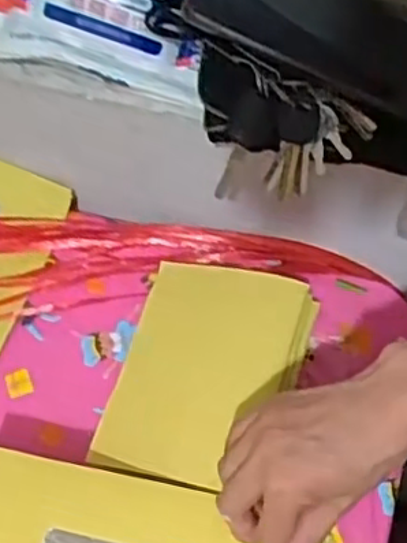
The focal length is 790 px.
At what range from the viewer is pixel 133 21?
0.583 m

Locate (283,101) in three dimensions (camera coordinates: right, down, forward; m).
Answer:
(0.054, -0.108, 0.534)

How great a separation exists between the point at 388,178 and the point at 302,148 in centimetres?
6.5

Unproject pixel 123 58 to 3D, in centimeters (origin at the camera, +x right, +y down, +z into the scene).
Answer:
(-5.1, -14.1, 57.2)

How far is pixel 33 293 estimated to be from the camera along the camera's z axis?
650 mm

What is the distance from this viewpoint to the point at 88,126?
2.021 feet

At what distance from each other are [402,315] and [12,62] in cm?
34.3

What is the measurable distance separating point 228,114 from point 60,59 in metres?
0.119

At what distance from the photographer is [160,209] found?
688 mm

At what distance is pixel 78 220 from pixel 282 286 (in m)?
0.196

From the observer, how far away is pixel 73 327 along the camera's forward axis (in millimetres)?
642

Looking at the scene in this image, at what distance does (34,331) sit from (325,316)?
230 mm

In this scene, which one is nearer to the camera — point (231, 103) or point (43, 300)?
point (231, 103)

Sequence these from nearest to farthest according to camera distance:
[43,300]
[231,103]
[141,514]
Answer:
[141,514]
[231,103]
[43,300]

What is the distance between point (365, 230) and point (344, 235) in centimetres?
2.3

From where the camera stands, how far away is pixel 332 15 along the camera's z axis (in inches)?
23.87

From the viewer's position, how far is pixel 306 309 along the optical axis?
22.78 inches

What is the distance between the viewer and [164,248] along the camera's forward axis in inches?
25.83

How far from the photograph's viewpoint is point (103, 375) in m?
0.626

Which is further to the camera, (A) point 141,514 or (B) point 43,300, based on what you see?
(B) point 43,300

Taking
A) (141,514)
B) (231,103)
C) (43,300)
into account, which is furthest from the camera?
(43,300)

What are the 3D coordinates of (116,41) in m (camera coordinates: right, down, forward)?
(-0.056, -0.152, 0.577)
